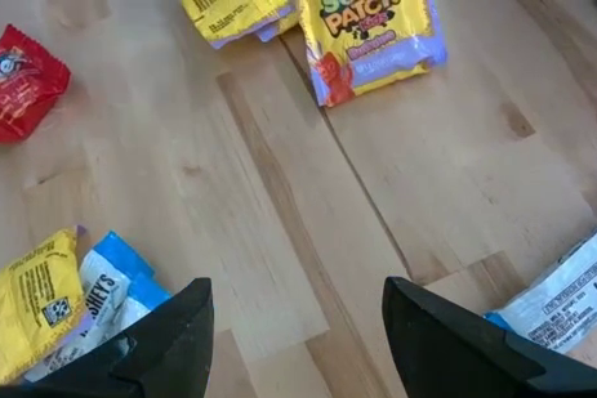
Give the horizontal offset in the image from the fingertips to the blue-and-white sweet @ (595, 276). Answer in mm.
right: 121
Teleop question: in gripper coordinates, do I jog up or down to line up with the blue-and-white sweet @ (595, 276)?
down
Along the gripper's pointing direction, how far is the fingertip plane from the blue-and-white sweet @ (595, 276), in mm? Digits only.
55
